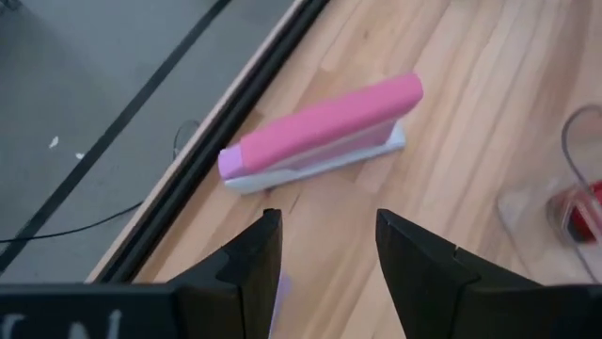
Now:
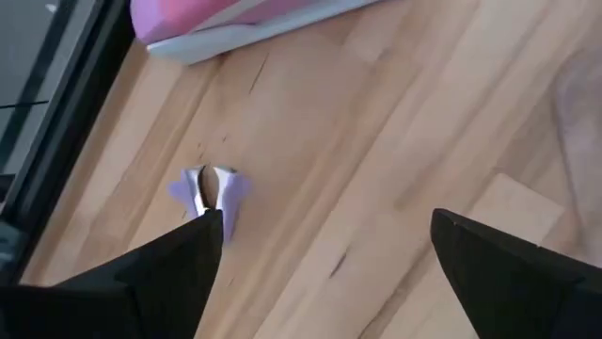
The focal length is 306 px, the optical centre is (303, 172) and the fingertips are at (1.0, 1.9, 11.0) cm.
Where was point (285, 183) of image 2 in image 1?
[318, 280]
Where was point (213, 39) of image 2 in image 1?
[267, 178]
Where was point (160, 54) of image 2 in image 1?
[230, 186]
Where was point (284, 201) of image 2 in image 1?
[318, 296]
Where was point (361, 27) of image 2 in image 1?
[365, 172]
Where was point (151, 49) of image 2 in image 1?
[227, 183]
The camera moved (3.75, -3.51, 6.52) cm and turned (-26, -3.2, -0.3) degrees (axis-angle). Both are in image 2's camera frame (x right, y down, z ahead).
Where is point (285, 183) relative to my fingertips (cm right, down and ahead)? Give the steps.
Same point in image 1: (318, 280)
Lens distortion: small
Without the rotation = (318, 280) rotated by (26, 3.2, 0.3) degrees = (334, 137)
Disparity in x = 334 − 285 = 49 px
Pixels from centre = 334 − 303 = 31 px
Depth = (focal length × move right − pixels from centre × move ahead) ÷ disparity = (306 × 3.75 − 31 × 6.52) ÷ 49 = (1147.5 − 202.12) ÷ 49 = 945.38 ÷ 49 = 19.3 cm
Right of the camera = (x − centre x) × depth ÷ focal length = (285 − 303) × 19.3 ÷ 306 = -1.1 cm
Down from the camera = (y − centre y) × depth ÷ focal length = (183 − 172) × 19.3 ÷ 306 = 0.7 cm
From the fingertips = (right, down, depth) − fingertips = (-1.1, 0.7, 19.3) − (1.0, 1.9, 11.0) = (-2.1, -1.2, 8.3) cm
Between the fingers? no
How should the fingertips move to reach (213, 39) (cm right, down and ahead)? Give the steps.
Same point in image 1: (267, 178)
Lens distortion: small
Without the rotation = (267, 178) rotated by (26, 3.2, 0.3) degrees = (282, 30)
Disparity in x = 282 − 213 = 69 px
Pixels from centre = 282 − 303 = -21 px
Depth = (focal length × move right − pixels from centre × move ahead) ÷ disparity = (306 × 3.75 − (-21) × 6.52) ÷ 69 = (1147.5 − (-136.92)) ÷ 69 = 1284.42 ÷ 69 = 18.6 cm
Right of the camera = (x − centre x) × depth ÷ focal length = (213 − 303) × 18.6 ÷ 306 = -5.5 cm
Down from the camera = (y − centre y) × depth ÷ focal length = (39 − 172) × 18.6 ÷ 306 = -8.1 cm
From the fingertips = (right, down, depth) − fingertips = (-5.5, -8.1, 18.6) − (1.0, 1.9, 11.0) = (-6.5, -10.0, 7.6) cm
Between the fingers? no
